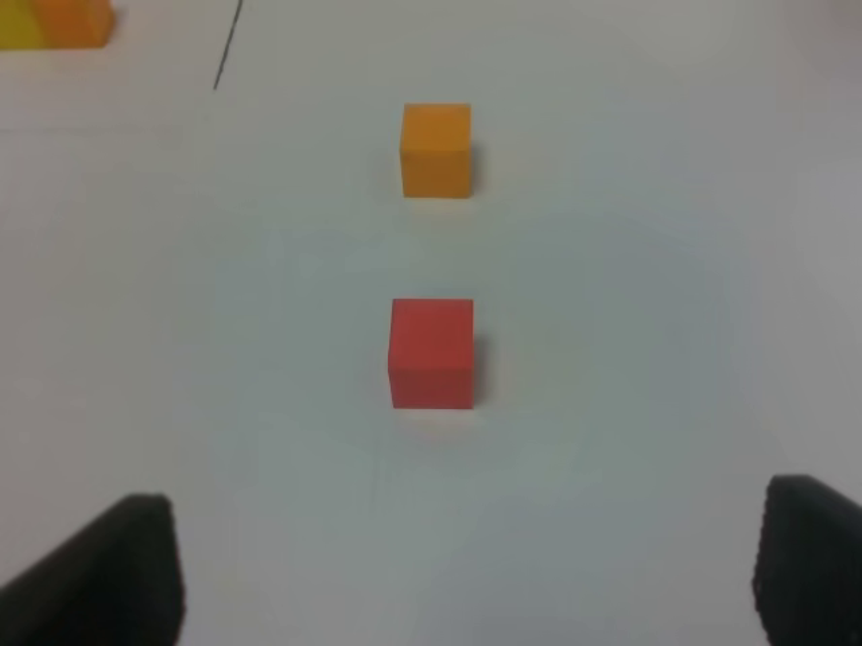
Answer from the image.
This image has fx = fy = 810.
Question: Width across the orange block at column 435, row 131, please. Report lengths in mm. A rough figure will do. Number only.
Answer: 41

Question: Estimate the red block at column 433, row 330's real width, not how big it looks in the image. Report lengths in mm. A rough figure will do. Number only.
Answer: 40

